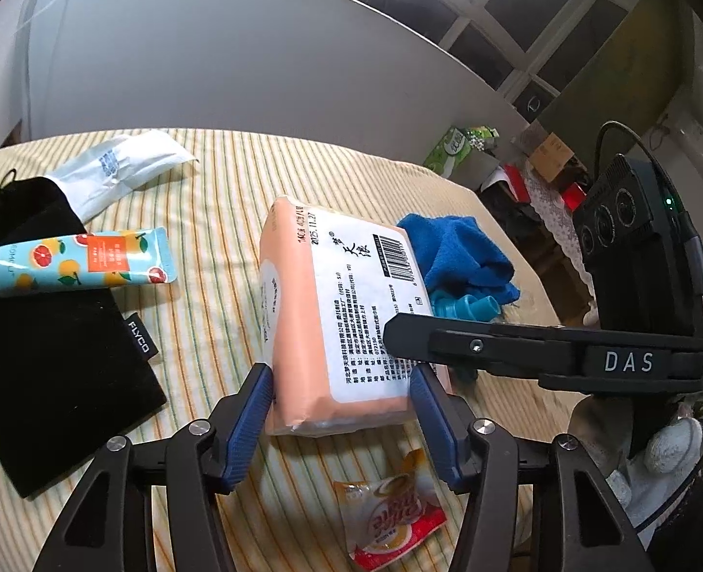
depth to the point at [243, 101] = 20 inches
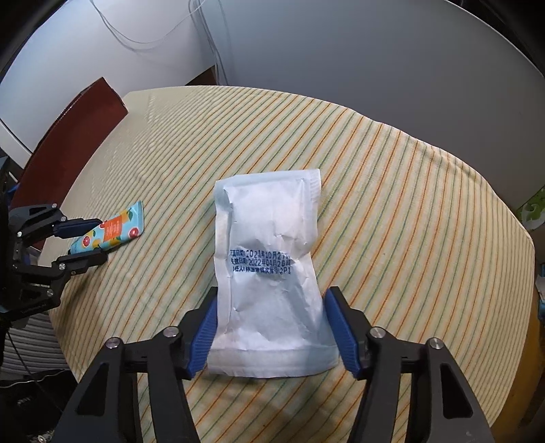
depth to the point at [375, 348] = 3 inches
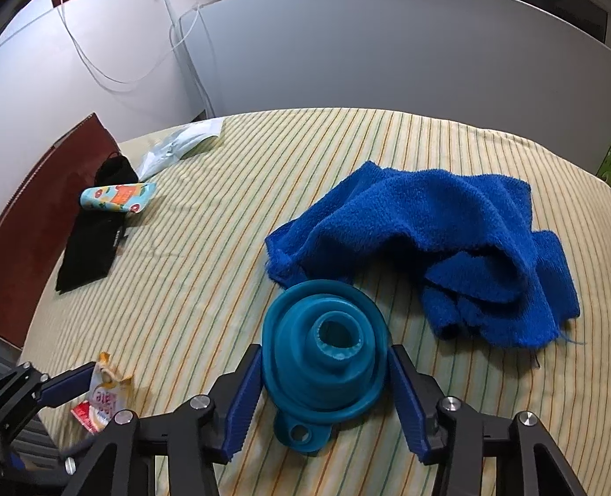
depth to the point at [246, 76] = 24 inches
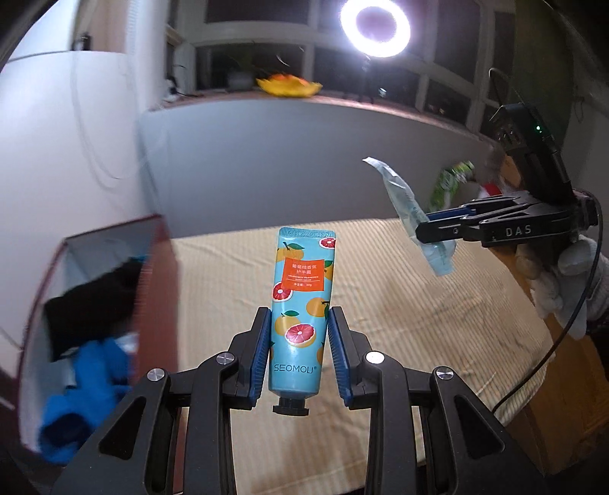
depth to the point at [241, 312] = 11 inches
